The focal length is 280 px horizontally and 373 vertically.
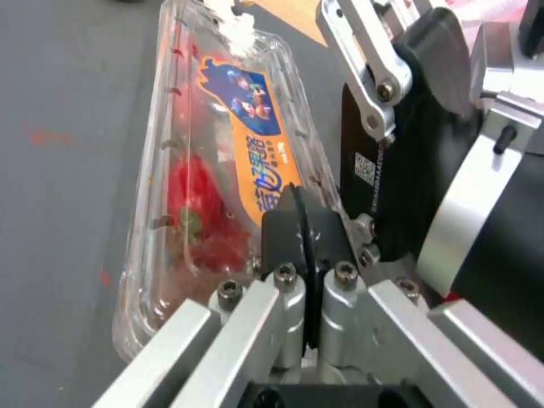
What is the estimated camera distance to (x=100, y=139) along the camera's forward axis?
150 millimetres

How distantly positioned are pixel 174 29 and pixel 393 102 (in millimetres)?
201

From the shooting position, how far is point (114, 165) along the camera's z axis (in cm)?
14.7

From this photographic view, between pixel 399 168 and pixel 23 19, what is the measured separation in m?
0.216

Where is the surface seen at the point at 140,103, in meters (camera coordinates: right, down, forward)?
(-0.084, -0.050, 0.177)

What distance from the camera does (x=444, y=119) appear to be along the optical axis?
85mm

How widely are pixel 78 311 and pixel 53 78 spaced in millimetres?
107

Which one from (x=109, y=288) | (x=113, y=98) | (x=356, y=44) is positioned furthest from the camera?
(x=113, y=98)

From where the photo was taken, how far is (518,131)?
8.2cm

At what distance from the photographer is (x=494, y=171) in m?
0.084

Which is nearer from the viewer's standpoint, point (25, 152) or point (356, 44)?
point (356, 44)

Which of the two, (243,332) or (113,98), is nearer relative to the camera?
(243,332)

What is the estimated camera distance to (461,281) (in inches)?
3.52

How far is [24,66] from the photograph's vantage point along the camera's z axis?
0.148m

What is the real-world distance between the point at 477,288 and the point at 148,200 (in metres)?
0.142

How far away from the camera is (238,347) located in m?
0.068

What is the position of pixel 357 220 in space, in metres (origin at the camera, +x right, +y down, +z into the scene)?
(0.040, 0.005, 0.127)
